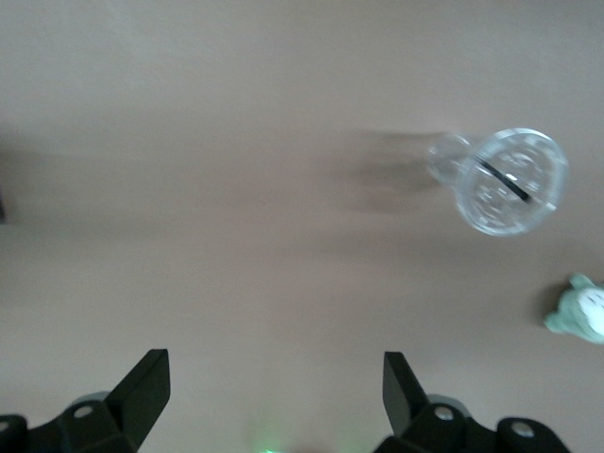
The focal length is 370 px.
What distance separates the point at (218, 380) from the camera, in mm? About 578 mm.
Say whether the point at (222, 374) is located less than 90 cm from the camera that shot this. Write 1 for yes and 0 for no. 1
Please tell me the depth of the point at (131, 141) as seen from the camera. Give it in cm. About 44 cm.
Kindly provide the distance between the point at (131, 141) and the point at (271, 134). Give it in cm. About 17 cm.
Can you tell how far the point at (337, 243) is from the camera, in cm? About 50 cm.
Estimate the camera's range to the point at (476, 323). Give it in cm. About 55 cm.
